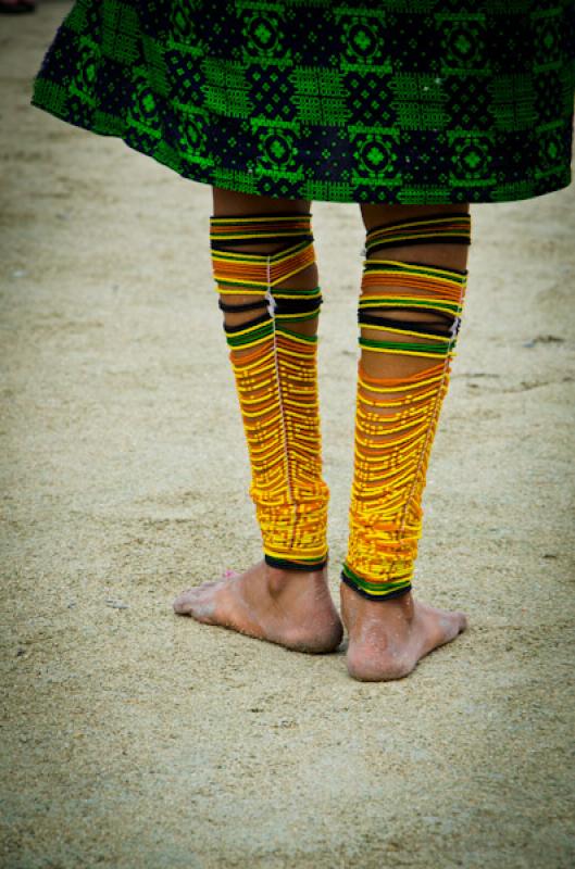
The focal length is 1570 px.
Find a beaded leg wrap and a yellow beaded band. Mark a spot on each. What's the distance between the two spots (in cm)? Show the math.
Beaded leg wrap: at (400, 400), depth: about 117.6 cm
Yellow beaded band: at (276, 388), depth: about 123.5 cm
Difference across the image: about 9.4 cm
Depth difference = 123.5 - 117.6 = 5.9 cm
Straight-line distance = sqrt(difference across the image^2 + depth difference^2) = sqrt(9.4^2 + 5.9^2) = 11.1 cm
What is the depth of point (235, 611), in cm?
131.3
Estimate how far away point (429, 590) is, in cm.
138.7
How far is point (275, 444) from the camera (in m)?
1.249
